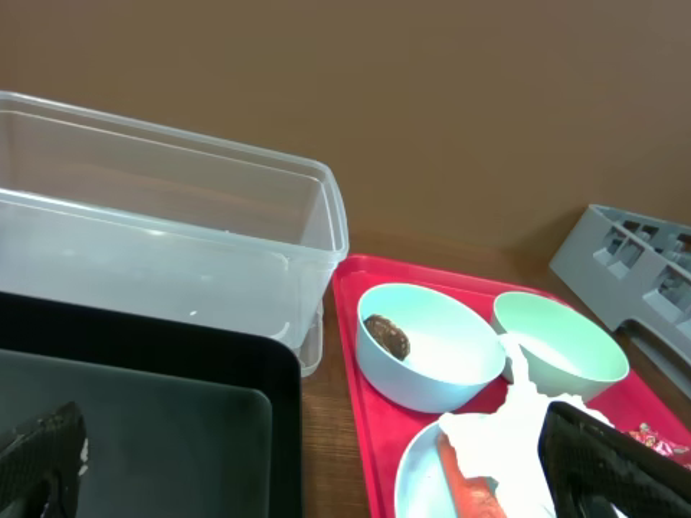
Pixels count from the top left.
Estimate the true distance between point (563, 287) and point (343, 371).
About 40.5 cm.

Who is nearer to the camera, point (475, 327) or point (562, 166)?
Point (475, 327).

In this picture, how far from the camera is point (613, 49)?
About 56.7 cm.

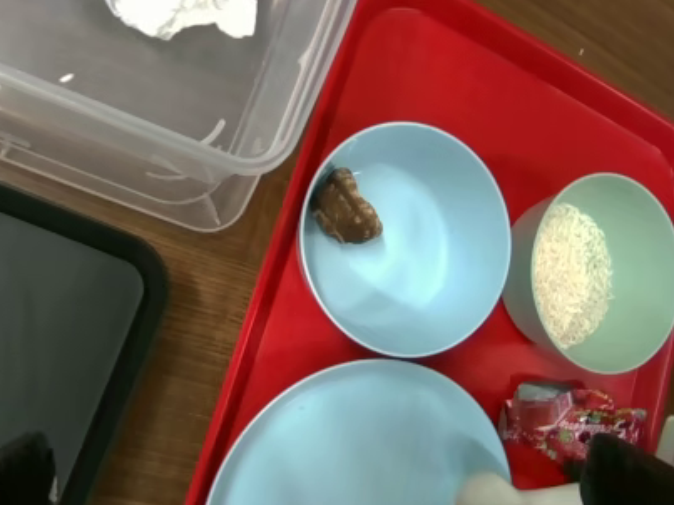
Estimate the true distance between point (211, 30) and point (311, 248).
About 12.9 cm.

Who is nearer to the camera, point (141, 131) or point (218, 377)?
Point (141, 131).

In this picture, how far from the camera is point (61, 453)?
About 25.5 cm.

